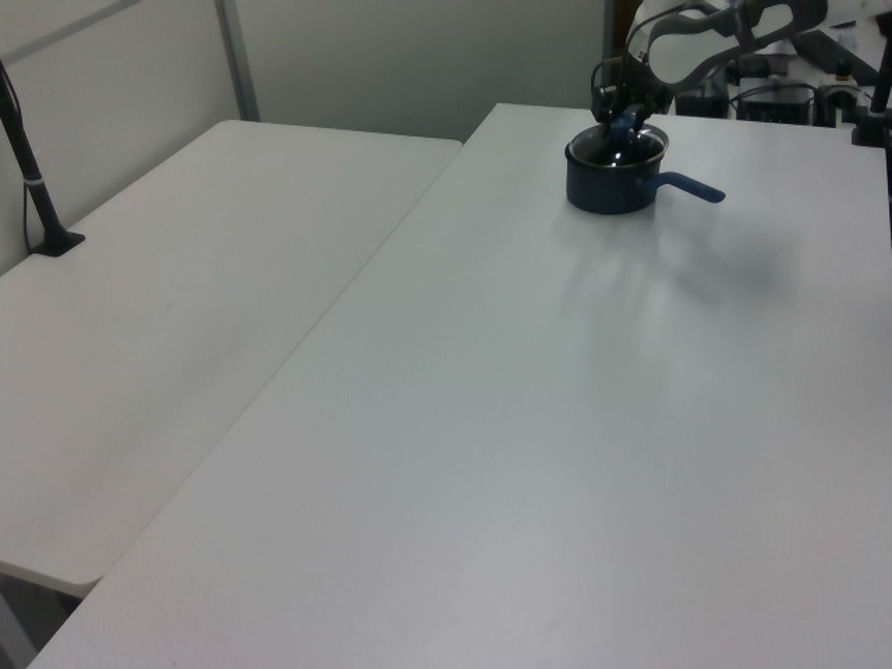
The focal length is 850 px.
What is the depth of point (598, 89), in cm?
137.0
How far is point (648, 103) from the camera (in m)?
1.399
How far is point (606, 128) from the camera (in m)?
1.433
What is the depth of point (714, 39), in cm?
108.6
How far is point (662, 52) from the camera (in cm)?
113.8
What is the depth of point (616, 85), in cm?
136.9
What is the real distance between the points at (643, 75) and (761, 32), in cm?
28.7
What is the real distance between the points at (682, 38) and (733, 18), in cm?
7.6
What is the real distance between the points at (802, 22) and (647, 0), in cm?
27.5
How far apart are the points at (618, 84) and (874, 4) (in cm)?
44.4
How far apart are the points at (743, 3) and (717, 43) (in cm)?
5.6
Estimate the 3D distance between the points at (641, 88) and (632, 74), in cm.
2.8
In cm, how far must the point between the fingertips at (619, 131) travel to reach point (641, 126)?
3.8
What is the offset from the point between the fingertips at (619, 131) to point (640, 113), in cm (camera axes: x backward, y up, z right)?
2.2, 2.5, 3.1
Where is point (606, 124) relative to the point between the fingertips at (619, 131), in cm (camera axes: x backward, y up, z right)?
3.7, 0.3, -2.9
